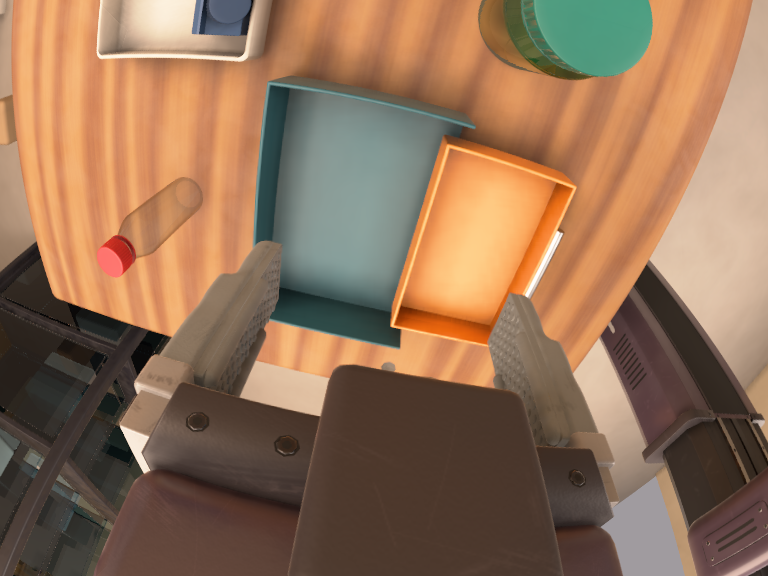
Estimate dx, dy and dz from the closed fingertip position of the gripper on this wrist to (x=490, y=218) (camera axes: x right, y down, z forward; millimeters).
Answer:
(90, -64, 164)

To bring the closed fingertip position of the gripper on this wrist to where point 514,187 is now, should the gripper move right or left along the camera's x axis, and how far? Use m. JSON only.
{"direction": "right", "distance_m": 0.108}

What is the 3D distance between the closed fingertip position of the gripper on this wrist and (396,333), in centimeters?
22.9

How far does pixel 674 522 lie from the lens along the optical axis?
1.851 metres

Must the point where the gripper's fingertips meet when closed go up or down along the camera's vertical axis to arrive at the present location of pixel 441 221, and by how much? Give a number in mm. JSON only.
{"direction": "up", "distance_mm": 62}

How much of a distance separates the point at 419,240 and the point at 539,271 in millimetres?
115

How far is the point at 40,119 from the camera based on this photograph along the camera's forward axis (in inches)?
11.28

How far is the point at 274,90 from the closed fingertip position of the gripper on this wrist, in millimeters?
190

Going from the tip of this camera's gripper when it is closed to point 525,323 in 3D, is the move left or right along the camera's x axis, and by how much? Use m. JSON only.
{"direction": "right", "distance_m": 0.050}

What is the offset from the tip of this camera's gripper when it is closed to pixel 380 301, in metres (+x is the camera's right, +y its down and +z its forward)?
(-0.007, 0.011, 0.242)

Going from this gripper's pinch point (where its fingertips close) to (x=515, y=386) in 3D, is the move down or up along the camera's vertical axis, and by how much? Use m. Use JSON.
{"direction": "down", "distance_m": 0.032}

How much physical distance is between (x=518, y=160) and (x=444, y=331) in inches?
6.99

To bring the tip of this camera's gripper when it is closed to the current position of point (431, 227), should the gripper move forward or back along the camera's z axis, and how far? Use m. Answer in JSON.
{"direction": "forward", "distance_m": 0.174}

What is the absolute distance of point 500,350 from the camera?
5.86 inches

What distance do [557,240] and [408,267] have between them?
133 mm

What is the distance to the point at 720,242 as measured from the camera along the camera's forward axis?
44.37 inches

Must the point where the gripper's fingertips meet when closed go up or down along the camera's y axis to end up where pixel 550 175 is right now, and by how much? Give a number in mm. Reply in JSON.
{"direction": "up", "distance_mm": 91}

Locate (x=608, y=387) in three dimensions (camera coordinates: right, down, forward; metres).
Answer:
(1.127, 0.500, 1.638)

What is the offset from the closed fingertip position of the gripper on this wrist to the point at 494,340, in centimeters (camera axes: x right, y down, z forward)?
(4.5, 2.0, 0.1)

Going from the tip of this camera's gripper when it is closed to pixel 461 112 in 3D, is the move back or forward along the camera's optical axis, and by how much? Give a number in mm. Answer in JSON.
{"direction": "forward", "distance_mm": 125}
